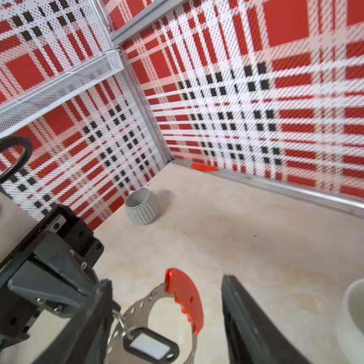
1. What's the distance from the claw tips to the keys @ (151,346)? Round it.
Close to 0.08m.
